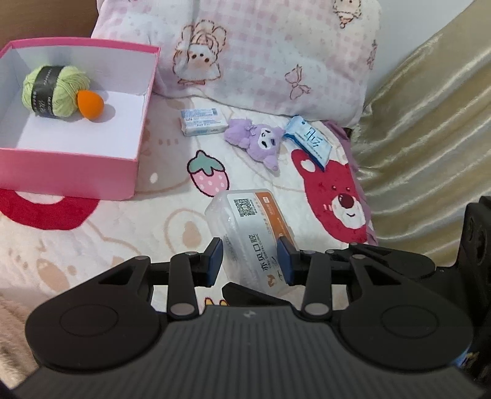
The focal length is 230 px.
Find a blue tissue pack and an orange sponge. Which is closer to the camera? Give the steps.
Blue tissue pack: pixel (308, 141), depth ~ 47.6 cm
Orange sponge: pixel (90, 104), depth ~ 26.6 cm
Comparison: 26.6 < 47.6
Answer: orange sponge
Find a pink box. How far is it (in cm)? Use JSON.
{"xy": [74, 172], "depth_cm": 19.0}
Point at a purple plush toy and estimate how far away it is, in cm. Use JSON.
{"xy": [259, 141], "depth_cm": 38.7}
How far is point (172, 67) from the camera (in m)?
0.335
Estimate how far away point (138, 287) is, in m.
0.069
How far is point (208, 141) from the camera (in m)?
0.383
